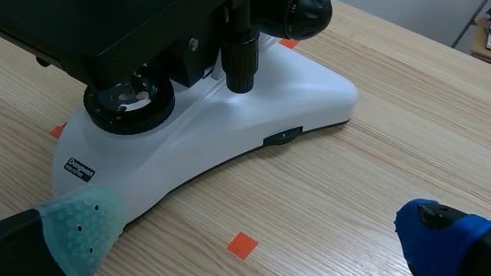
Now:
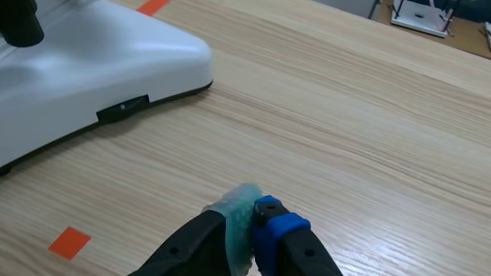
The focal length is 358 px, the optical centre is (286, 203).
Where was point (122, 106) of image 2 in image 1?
[283, 134]
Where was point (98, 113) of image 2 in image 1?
[265, 139]
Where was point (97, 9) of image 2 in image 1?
[272, 53]
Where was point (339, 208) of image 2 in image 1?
hidden
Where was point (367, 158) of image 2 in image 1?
[484, 201]
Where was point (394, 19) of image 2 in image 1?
[490, 44]
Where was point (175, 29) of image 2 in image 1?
[330, 72]
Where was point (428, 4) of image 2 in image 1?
out of view
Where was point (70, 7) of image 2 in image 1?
hidden
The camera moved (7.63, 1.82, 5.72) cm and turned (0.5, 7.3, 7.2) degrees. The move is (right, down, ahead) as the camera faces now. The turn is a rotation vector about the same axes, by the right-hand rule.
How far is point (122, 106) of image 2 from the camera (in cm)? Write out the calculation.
In image 1: (283, 134)
Lens distortion: small
Without the rotation = (283, 134) rotated by (-0.5, -7.3, -7.2) degrees = (229, 140)
Disparity in x = 229 - 122 = 107 px
Pixels from centre = 229 - 286 = -57 px
Depth = (focal length × move right - pixels from centre × move ahead) / disparity = (358 × 7.63 - (-57) × 5.72) / 107 = (2731.54 - (-326.04)) / 107 = 3057.58 / 107 = 28.6 cm
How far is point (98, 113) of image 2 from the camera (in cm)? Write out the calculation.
In image 1: (265, 139)
Lens distortion: small
Without the rotation = (265, 139) rotated by (-0.5, -7.3, -7.2) degrees = (211, 147)
Disparity in x = 211 - 98 = 113 px
Pixels from centre = 211 - 286 = -75 px
Depth = (focal length × move right - pixels from centre × move ahead) / disparity = (358 × 7.63 - (-75) × 5.72) / 113 = (2731.54 - (-429)) / 113 = 3160.54 / 113 = 28.0 cm
